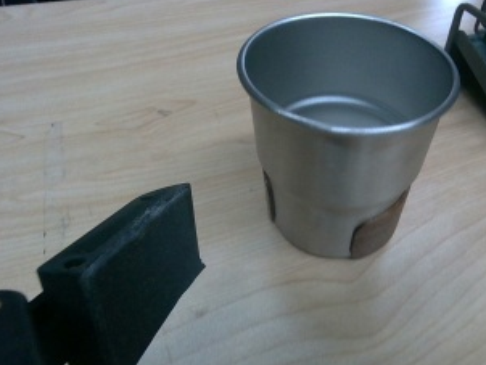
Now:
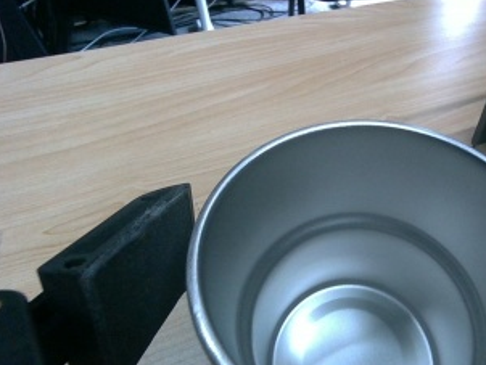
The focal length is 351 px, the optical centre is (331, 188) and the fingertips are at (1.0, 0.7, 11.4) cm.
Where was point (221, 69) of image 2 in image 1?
[230, 17]
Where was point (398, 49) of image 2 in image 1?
[388, 7]
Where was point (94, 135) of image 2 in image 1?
[126, 60]
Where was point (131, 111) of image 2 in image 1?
[154, 45]
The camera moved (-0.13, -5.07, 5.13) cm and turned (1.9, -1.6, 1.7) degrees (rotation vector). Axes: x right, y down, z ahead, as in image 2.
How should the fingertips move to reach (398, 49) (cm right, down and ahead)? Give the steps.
Same point in image 1: (388, 7)
Lens distortion: small
Corrected for the turn = (388, 7) rotated by (-1.9, 1.6, -1.7) degrees = (392, 19)
Parallax in y = 19 - 49 = -30 px
Pixels from centre = 19 - 188 = -169 px
Depth = (focal length * move down - pixels from centre * move ahead) / parallax = (351 * (-5.07) - (-169) * 5.13) / (-30) = (-1779.57 - (-866.97)) / (-30) = -912.6 / (-30) = 30.4 cm
Right of the camera: about 5.8 cm
Down from the camera: about -12.2 cm
From the fingertips = (right, down, depth) - fingertips = (5.8, -12.2, 30.4) - (1.0, 0.7, 11.4) = (4.8, -12.9, 19.0) cm
Is that point where the fingertips would close? no
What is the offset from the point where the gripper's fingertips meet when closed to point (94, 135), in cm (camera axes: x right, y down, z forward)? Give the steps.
Same point in image 1: (126, 60)
Lens distortion: small
Corrected for the turn = (126, 60) rotated by (-1.9, 1.6, -1.7) degrees = (138, 81)
Parallax in y = 81 - 135 = -54 px
Pixels from centre = 81 - 188 = -107 px
Depth = (focal length * move down - pixels from centre * move ahead) / parallax = (351 * (-5.07) - (-107) * 5.13) / (-54) = (-1779.57 - (-548.91)) / (-54) = -1230.66 / (-54) = 22.8 cm
Right of the camera: about -15.6 cm
Down from the camera: about -3.5 cm
From the fingertips = (right, down, depth) - fingertips = (-15.6, -3.5, 22.8) - (1.0, 0.7, 11.4) = (-16.6, -4.2, 11.4) cm
Is that point where the fingertips would close? no
